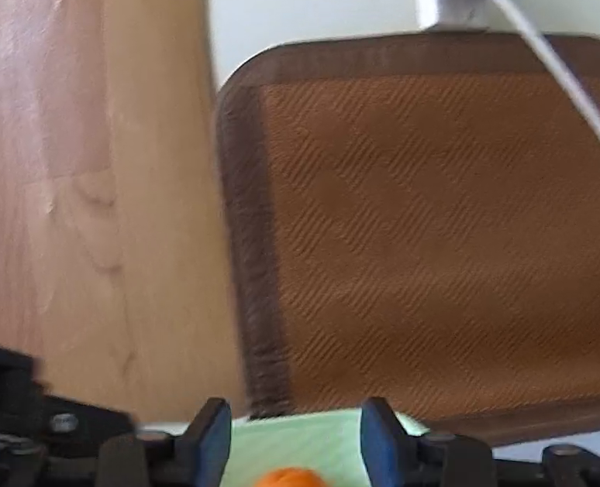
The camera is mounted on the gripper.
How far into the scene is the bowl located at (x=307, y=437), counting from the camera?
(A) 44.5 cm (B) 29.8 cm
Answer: B
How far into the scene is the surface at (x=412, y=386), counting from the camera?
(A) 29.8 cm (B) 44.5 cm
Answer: B
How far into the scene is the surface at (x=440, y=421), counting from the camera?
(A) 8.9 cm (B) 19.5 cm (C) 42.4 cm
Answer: C
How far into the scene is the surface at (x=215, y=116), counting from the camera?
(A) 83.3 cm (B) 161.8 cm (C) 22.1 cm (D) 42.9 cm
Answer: D
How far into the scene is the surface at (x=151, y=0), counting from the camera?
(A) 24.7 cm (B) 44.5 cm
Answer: B
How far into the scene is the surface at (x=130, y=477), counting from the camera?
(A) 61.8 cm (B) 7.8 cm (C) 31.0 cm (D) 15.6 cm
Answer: B
